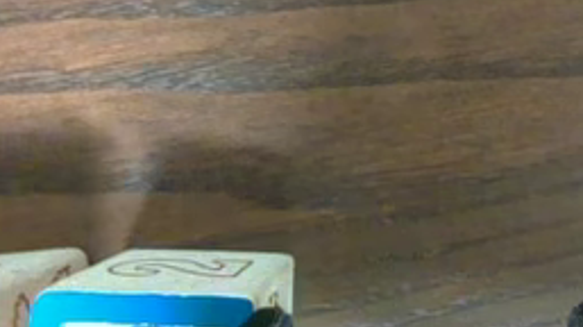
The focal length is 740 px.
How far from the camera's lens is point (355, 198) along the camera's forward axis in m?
0.126

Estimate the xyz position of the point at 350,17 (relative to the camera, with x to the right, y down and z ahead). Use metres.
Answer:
(0.010, -0.025, 0.125)

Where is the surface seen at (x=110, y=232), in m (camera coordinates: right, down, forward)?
(-0.030, 0.011, 0.134)

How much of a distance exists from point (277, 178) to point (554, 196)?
0.047 metres

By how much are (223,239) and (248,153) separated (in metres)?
0.015

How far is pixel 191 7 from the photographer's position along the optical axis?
13.0 centimetres

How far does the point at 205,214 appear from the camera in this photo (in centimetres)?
13.1

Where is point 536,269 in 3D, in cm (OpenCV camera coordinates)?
(4.1, 1.8, 12.2)

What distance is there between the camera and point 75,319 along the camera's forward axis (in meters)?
0.103

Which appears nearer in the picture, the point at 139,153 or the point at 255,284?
the point at 255,284

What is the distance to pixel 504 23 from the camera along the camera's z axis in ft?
0.394

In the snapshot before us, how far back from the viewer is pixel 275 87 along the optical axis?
0.420ft

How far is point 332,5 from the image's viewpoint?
4.94 inches

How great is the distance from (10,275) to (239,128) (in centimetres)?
4.0

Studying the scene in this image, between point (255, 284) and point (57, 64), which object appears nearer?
point (255, 284)

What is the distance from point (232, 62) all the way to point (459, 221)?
0.047 metres

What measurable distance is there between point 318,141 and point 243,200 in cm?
1.6

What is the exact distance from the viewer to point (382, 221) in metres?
0.126

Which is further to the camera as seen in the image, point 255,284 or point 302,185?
point 302,185

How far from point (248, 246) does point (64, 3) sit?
5.3 cm

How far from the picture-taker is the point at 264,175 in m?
0.129
